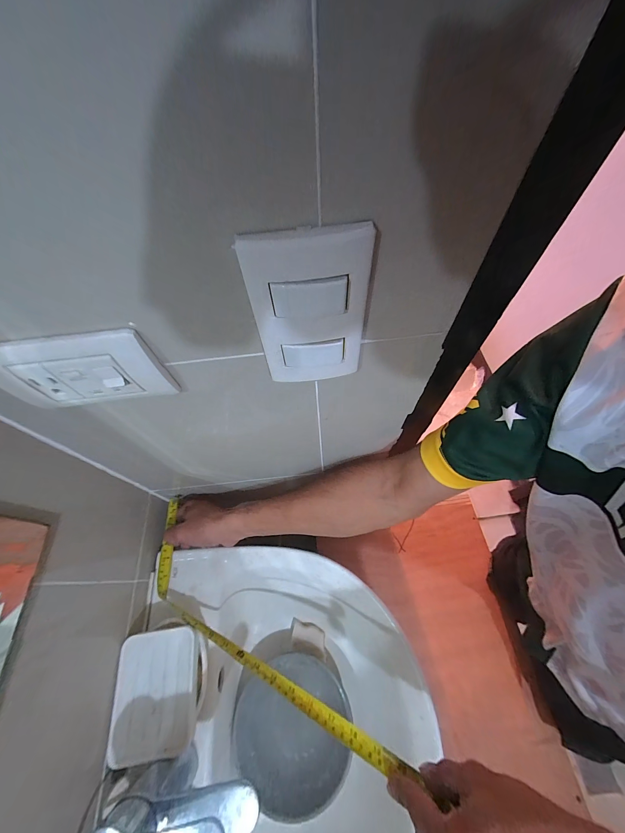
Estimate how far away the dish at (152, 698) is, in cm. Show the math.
Endpoints: (165, 629), (147, 764)
Physical size ~ 16.7 cm
Size in pixels = sqrt((165 - 147)**2 + (764 - 629)**2) = 136 px
Focal length ~ 290 px
Distance = focal length * physical size / size in pixels = 290 * 16.7 / 136 = 35.6 cm
